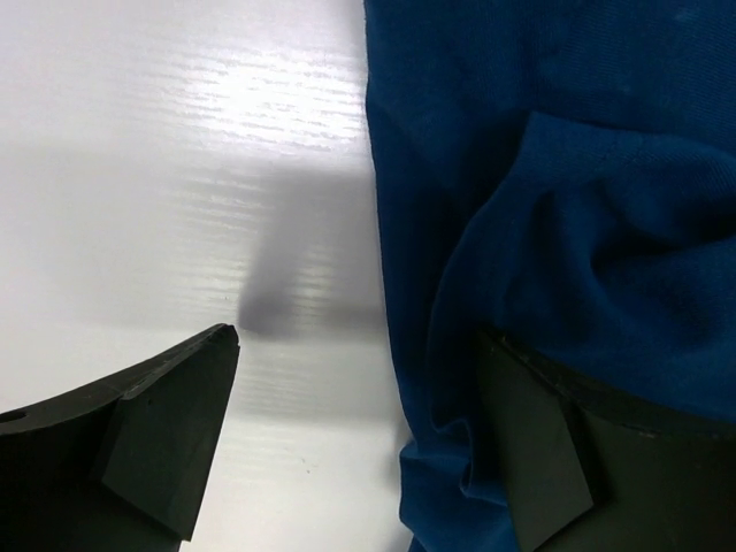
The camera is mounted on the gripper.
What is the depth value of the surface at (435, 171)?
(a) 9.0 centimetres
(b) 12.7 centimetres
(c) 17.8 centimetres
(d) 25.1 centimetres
(b) 12.7 centimetres
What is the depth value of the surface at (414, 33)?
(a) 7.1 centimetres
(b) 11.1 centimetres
(b) 11.1 centimetres
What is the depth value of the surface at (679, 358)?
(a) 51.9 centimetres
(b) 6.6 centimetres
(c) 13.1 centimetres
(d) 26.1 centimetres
(c) 13.1 centimetres
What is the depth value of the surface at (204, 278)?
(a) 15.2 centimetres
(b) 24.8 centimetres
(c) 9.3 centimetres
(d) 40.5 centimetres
(a) 15.2 centimetres
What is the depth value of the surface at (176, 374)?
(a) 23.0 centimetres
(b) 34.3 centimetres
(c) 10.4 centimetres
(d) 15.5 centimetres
(c) 10.4 centimetres
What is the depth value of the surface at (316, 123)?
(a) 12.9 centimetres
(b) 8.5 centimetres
(a) 12.9 centimetres
